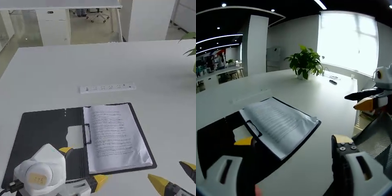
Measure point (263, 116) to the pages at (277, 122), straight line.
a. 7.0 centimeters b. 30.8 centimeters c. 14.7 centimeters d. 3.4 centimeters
a

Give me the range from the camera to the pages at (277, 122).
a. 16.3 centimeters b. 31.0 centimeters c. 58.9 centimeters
b

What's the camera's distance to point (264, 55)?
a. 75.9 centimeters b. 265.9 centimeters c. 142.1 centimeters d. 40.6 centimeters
b

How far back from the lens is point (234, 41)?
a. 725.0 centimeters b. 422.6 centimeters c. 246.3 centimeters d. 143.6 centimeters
b

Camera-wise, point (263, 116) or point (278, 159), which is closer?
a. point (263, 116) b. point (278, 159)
b

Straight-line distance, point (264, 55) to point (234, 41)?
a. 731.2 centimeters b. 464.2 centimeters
b

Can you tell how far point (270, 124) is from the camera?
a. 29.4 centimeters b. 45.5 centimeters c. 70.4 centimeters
a

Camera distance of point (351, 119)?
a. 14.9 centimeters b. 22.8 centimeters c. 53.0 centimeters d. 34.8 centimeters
d

